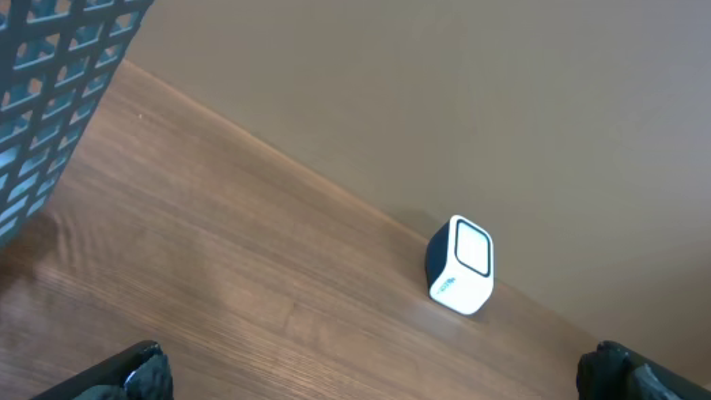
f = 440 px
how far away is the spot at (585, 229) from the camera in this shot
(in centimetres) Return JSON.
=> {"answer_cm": 72.4}
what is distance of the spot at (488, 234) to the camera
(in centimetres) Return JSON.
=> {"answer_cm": 74.3}
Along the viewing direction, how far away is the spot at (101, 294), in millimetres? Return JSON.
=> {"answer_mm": 362}
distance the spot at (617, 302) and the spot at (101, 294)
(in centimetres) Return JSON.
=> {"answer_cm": 84.1}
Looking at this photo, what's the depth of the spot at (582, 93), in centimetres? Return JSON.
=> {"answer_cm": 60.6}
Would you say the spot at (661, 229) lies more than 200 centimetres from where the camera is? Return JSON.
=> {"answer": false}
